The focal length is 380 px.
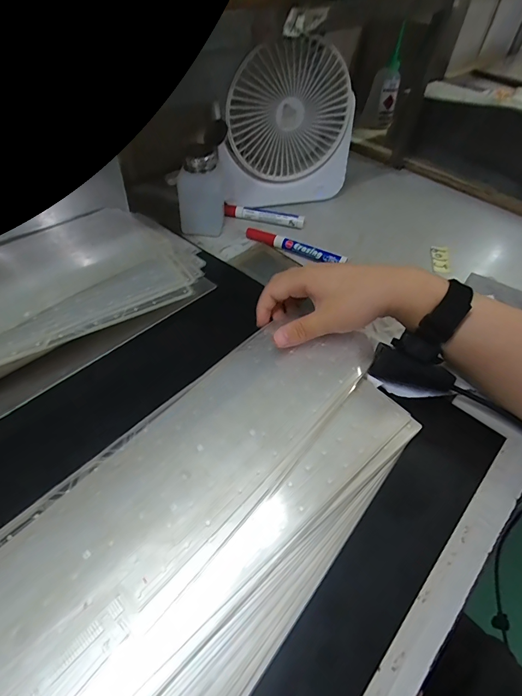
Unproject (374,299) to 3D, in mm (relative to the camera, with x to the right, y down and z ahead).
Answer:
(101, -43, 338)

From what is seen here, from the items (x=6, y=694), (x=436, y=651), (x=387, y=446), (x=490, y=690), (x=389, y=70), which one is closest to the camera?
(x=6, y=694)

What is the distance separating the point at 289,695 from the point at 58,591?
14.9 cm

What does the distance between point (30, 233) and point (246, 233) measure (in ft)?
0.86

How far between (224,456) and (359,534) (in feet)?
0.38

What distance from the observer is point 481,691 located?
0.37 m

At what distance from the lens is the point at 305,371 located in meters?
0.34

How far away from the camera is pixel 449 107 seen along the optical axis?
2.153 feet

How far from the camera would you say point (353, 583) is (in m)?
0.25

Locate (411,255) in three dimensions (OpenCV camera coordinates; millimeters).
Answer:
(203, -125, 509)

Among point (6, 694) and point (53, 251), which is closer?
point (6, 694)

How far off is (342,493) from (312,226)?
0.39 m

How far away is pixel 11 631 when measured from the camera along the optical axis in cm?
22.0

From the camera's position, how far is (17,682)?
0.20m

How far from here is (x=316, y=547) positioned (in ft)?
0.85

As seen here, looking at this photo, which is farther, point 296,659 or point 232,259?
point 232,259

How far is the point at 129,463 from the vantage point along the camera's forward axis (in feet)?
0.94

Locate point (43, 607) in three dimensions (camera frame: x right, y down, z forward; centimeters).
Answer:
(-13.0, 15.6, 22.6)

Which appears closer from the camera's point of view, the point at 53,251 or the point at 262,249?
the point at 53,251

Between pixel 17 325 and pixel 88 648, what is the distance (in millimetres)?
249

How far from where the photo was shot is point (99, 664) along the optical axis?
0.21 m

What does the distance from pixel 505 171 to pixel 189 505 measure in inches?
27.99

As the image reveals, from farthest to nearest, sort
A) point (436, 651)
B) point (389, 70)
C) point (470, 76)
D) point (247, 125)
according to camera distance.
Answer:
1. point (470, 76)
2. point (389, 70)
3. point (247, 125)
4. point (436, 651)
